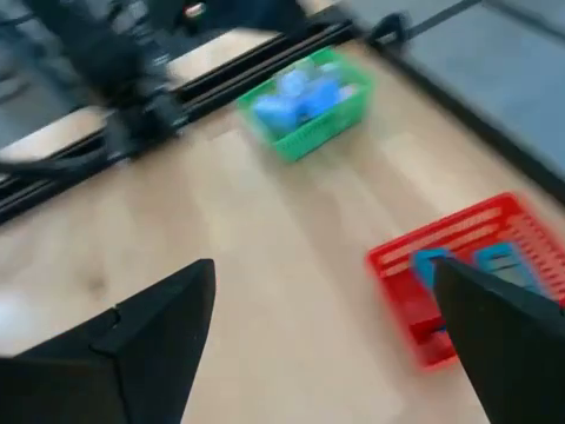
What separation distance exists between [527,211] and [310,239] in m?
0.22

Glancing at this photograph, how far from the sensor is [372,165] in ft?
1.54

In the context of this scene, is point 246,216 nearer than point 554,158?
Yes

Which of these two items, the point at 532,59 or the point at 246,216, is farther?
the point at 532,59

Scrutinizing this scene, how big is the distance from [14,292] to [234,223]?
0.31m

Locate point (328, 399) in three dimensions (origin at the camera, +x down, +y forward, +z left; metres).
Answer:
(0.169, 0.342, -0.042)

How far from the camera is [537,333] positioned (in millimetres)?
66

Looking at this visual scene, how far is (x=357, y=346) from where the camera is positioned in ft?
1.18

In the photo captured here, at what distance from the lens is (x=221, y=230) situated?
476 mm

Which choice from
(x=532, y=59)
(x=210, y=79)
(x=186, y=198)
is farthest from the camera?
(x=532, y=59)

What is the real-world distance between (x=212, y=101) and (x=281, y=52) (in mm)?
146

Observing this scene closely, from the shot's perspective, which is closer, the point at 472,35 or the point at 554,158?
the point at 554,158

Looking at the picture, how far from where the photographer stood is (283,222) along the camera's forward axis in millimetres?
459

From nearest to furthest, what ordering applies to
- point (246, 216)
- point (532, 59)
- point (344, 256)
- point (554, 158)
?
point (344, 256) < point (246, 216) < point (554, 158) < point (532, 59)

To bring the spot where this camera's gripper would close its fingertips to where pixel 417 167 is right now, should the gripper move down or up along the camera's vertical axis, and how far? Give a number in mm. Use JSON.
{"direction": "up", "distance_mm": 71}

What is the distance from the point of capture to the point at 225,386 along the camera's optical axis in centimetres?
37.2

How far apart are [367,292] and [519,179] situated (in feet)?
0.69

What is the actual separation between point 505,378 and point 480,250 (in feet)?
1.06

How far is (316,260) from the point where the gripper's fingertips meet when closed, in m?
0.31

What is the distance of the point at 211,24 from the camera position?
28.4cm

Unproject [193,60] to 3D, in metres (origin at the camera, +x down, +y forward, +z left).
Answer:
(-0.275, 0.695, 0.161)

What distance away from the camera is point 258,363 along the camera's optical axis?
376 mm

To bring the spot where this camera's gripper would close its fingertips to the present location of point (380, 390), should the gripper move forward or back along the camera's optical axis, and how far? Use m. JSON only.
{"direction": "forward", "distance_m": 0.226}

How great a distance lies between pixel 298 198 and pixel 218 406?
24.3 centimetres

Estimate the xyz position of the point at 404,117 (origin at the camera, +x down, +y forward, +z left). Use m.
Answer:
(-0.126, 0.499, -0.162)

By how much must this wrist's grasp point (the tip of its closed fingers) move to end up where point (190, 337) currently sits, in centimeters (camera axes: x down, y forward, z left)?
(1.1, -2.1, 3.5)

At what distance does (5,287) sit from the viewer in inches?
20.30
